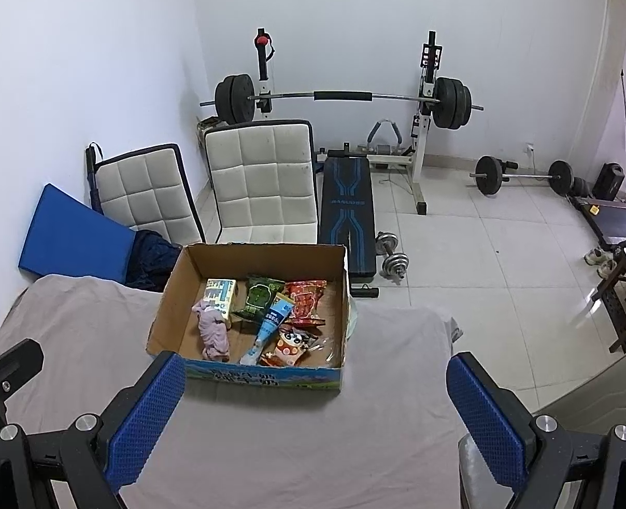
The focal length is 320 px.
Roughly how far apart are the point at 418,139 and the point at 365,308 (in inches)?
64.67

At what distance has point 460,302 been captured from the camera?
1.47 m

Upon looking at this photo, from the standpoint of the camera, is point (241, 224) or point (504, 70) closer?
point (241, 224)

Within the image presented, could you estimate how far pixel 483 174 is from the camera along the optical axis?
203.3 cm

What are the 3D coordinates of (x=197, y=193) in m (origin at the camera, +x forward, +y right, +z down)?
(2.057, -0.787, -0.419)

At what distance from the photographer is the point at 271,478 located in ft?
1.38

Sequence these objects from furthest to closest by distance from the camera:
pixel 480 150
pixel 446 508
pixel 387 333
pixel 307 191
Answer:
pixel 480 150 > pixel 307 191 > pixel 387 333 > pixel 446 508

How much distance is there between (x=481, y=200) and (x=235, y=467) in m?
2.21

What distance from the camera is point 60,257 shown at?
0.80 meters

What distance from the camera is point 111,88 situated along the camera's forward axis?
102.1 cm

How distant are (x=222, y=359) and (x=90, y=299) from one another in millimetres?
419

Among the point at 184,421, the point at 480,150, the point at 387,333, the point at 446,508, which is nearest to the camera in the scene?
the point at 446,508

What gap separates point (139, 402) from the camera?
7.5 centimetres

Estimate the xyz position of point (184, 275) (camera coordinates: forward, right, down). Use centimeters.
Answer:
(63.2, -26.9, 4.3)

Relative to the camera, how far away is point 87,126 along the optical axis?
3.067 ft

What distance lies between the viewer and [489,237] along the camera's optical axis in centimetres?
178.2

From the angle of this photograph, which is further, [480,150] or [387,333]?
[480,150]

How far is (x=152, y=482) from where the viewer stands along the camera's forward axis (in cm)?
39.9

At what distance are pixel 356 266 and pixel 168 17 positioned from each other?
68.14 inches

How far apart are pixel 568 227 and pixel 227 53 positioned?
2.73 m

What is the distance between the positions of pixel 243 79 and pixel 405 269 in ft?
4.64

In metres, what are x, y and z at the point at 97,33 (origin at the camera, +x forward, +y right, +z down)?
(0.821, -0.864, -0.888)

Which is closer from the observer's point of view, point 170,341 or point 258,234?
point 170,341
